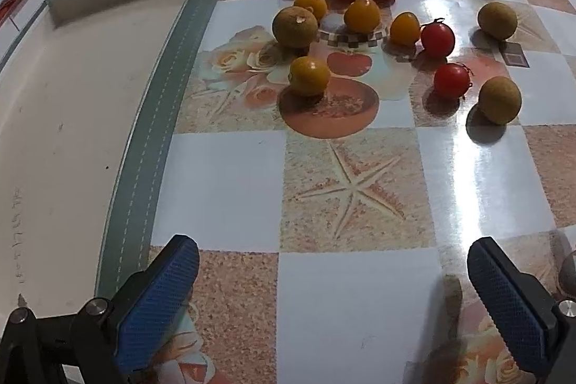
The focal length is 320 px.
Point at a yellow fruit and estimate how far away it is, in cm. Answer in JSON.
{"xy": [309, 76], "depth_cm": 15.7}
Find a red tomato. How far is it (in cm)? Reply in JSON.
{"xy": [452, 79], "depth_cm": 15.7}
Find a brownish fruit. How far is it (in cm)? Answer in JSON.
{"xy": [495, 18], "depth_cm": 18.0}
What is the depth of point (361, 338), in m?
0.107
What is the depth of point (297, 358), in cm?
10.3
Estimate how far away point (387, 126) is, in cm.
16.1
